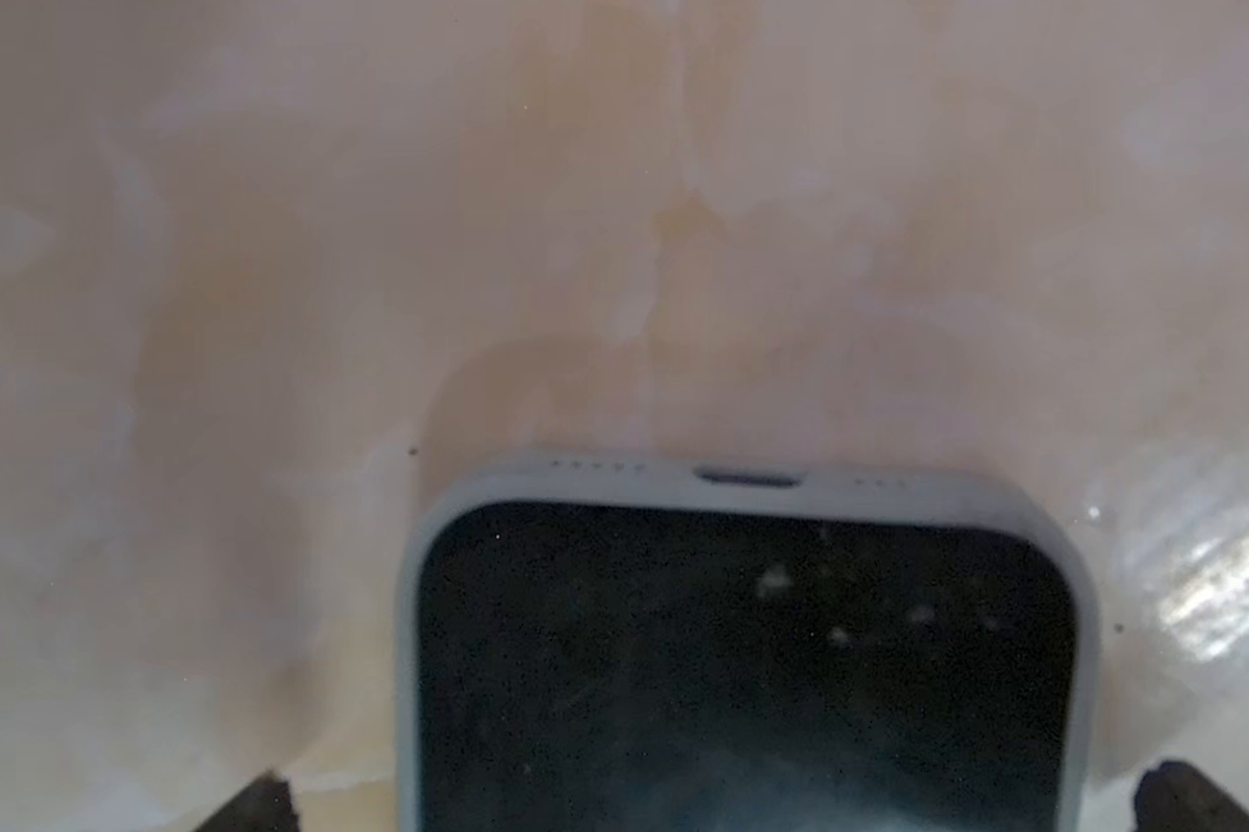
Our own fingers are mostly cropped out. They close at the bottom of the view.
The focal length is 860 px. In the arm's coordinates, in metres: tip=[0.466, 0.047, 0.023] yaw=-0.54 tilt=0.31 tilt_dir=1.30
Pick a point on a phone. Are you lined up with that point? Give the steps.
Phone: pixel (740, 725)
Going straight down, the gripper lands at: (709, 797)
Offset right in the picture ≈ 0.004 m
Offset up in the picture ≈ 0.009 m
Picture right, in the arm's axes = (cos(yaw), sin(yaw)) = (cos(-0.54), sin(-0.54)) = (0.858, -0.514)
Picture up, in the arm's axes = (-sin(yaw), cos(yaw)) = (0.514, 0.858)
Move = offset right × picture right + offset up × picture up = 0.004 × (0.858, -0.514) + 0.009 × (0.514, 0.858) = (0.008, 0.006) m
New position = tip + move = (0.466, 0.047) + (0.008, 0.006) = (0.474, 0.053) m
Length of the move = √(0.008² + 0.006²) = 0.010 m
Lined up (within 0.02 m)? 0.010 < 0.02, so yes
